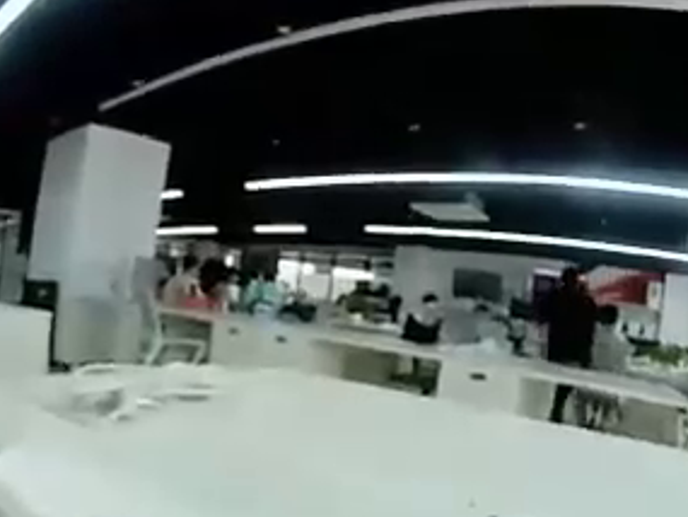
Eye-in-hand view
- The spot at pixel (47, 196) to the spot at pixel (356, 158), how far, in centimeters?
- Approximately 316 cm
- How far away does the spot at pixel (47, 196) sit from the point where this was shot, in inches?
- Approximately 179 in
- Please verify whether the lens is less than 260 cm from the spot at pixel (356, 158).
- Nope
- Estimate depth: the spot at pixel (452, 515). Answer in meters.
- Approximately 0.36 m
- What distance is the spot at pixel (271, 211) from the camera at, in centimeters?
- Approximately 559 cm
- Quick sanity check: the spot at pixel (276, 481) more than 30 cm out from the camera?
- Yep
